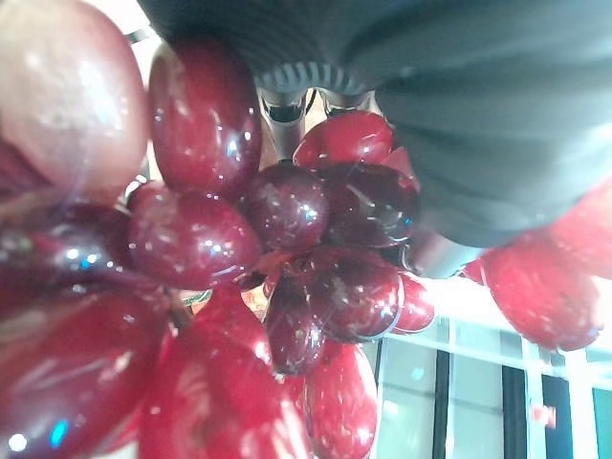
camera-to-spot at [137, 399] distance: 2.4 inches
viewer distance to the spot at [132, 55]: 2.4 inches
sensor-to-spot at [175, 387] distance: 2.4 inches
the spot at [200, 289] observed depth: 2.7 inches
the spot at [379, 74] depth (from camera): 2.1 inches
